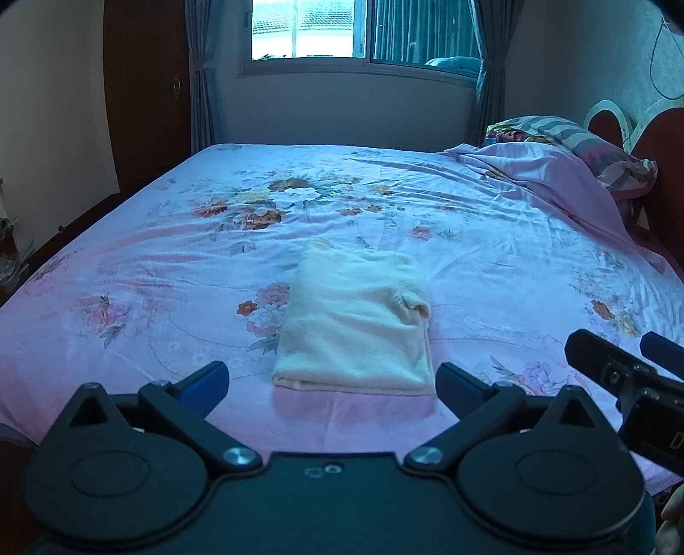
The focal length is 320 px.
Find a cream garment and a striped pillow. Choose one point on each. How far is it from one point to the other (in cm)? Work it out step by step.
Cream garment: pixel (354, 325), depth ≈ 39.0 cm
Striped pillow: pixel (568, 136), depth ≈ 85.4 cm
Offset across the image ≈ 106.5 cm
Depth offset = 85.4 − 39.0 = 46.4 cm
Total distance = √(offset across the image² + depth offset²) = √(106.5² + 46.4²) = 116.2 cm
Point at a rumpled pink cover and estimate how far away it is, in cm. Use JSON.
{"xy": [539, 179], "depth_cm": 84.4}
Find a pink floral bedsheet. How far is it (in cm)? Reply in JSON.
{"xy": [171, 264], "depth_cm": 55.3}
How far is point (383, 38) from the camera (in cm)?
172.4
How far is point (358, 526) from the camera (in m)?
0.043
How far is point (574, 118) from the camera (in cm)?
124.0
